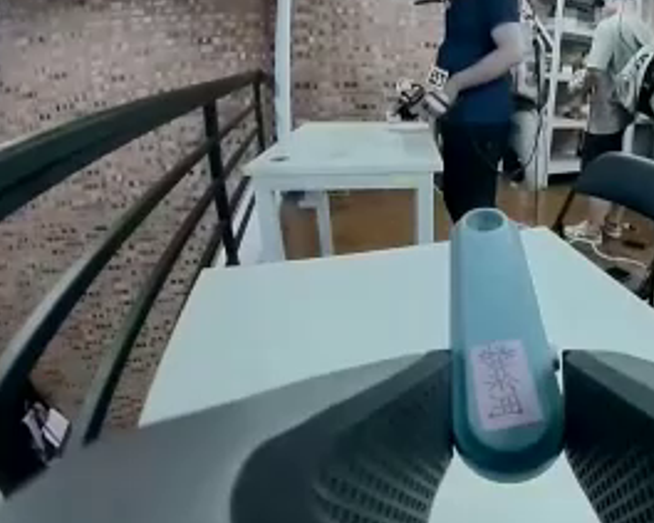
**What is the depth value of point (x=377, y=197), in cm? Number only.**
309.9

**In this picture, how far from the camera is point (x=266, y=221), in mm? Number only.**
1284

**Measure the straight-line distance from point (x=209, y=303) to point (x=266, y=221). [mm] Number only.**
723

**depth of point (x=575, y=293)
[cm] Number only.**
44.9

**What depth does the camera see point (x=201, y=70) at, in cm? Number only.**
294.1

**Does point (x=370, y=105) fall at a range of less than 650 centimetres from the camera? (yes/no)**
Yes.

